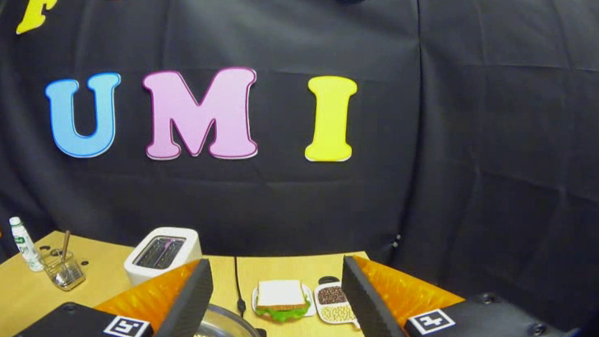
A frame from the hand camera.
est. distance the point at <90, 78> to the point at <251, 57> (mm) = 590
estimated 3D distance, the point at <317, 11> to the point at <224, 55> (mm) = 390
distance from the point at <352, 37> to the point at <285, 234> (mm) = 843
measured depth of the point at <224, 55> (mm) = 771
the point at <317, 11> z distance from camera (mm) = 806
